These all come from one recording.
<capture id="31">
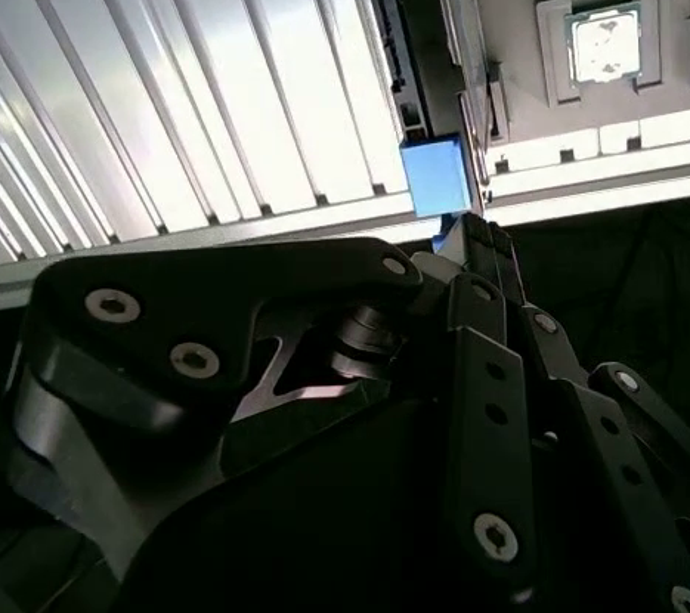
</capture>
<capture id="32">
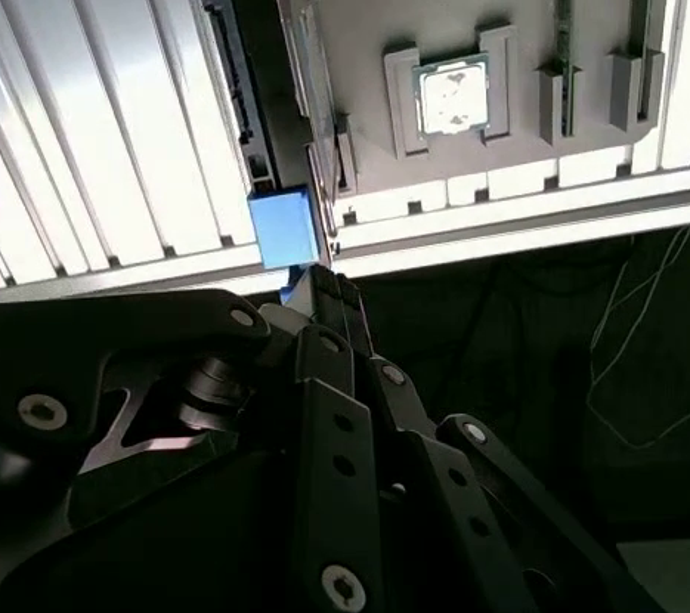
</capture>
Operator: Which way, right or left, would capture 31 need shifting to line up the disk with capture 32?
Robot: left
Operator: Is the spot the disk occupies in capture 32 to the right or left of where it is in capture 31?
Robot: left
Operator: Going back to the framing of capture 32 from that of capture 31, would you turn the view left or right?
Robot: right
